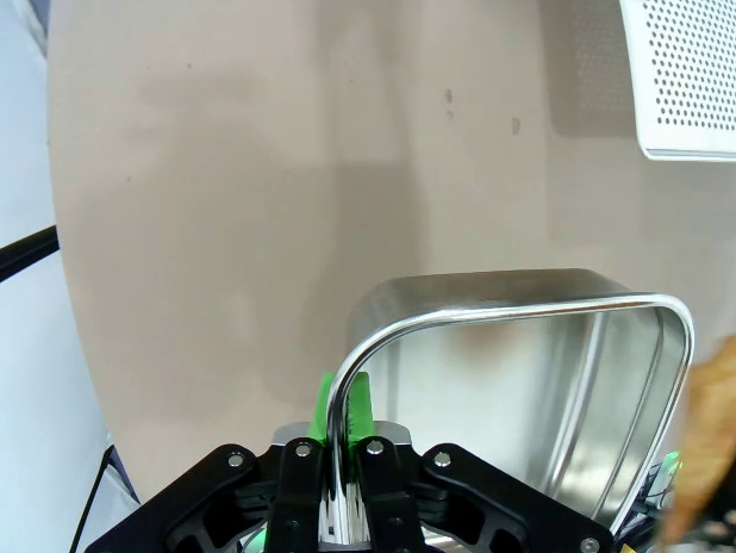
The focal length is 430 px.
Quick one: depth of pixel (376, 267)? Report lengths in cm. 33.5 cm.
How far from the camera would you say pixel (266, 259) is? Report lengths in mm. 322 mm.
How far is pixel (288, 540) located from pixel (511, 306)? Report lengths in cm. 8.5 cm.
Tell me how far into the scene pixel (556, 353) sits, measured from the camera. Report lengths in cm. 17.3 cm.
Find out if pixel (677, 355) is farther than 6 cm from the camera Yes.
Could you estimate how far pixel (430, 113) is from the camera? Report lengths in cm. 30.2 cm.
